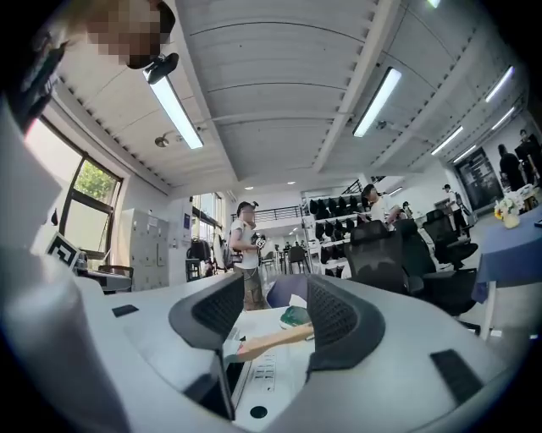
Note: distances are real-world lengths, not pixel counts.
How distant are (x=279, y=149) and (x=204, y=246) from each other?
3864 millimetres

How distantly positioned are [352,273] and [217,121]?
249.3cm

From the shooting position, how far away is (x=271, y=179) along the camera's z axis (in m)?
3.038

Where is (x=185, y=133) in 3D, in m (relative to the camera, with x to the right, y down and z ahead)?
(-1.081, -1.004, 1.295)

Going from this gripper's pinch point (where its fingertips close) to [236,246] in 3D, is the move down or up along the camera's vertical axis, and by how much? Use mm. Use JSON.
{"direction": "down", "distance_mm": 314}

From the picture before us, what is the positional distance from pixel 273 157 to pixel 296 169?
0.770m

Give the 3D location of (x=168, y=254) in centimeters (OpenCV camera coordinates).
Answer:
(-212.2, 85.5, 215.5)

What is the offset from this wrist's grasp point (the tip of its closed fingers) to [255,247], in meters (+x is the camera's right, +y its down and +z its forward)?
(-0.171, 0.329, 1.267)

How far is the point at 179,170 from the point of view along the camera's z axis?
2.435m

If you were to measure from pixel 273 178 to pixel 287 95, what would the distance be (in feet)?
6.095

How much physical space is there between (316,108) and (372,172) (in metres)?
2.600

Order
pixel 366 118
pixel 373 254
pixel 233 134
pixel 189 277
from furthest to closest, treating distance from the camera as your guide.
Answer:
pixel 189 277 → pixel 233 134 → pixel 366 118 → pixel 373 254

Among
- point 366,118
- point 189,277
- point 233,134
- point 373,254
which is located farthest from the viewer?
point 189,277

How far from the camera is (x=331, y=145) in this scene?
211.5 cm

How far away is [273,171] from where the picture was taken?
303.8 cm

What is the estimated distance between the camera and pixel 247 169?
2.836 m

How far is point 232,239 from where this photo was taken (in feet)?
4.509

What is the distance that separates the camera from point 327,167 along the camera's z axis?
3.081 meters

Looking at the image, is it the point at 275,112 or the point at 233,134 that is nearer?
the point at 275,112

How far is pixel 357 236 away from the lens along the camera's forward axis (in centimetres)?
101.3

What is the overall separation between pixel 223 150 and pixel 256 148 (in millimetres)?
629

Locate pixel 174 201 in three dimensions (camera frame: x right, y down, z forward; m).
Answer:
(-2.788, -0.311, 3.162)

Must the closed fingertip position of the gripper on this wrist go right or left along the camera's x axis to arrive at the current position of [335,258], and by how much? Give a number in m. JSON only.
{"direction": "right", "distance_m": 1.068}

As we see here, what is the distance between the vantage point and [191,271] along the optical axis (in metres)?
3.208

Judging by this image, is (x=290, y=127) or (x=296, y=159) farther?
(x=296, y=159)

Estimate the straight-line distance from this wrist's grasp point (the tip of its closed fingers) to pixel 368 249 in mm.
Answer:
1202
